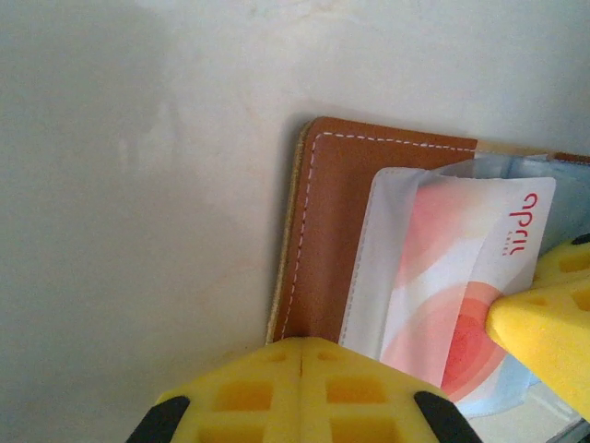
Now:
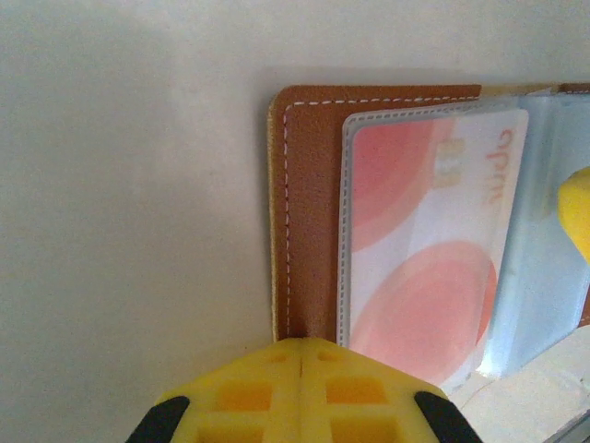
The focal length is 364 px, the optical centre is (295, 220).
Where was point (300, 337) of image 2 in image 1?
on the gripper
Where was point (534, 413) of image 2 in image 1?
[541, 416]
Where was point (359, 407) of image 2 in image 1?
on the gripper
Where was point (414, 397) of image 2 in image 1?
on the gripper
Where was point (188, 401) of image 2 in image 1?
on the gripper
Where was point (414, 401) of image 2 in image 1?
on the gripper
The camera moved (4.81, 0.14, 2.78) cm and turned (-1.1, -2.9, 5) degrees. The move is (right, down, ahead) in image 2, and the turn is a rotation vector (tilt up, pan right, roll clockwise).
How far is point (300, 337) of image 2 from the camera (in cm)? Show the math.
Match in image 1: it moves with the camera, so can't triangulate
Depth ≈ 8.8 cm
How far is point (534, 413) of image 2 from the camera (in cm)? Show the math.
Match in image 1: (541, 416)
Lens distortion: small
With the camera's turn undone = (541, 416) rotated by (1.1, 2.9, -5) degrees = (583, 391)
Parallax in x = 583 − 534 = 49 px
Pixels from centre = 583 − 295 = 288 px
Depth = (focal length × move right − pixels from centre × move ahead) ÷ parallax = (364 × 4.81 − 288 × 2.78) ÷ 49 = (1750.84 − 800.64) ÷ 49 = 950.2 ÷ 49 = 19.4 cm
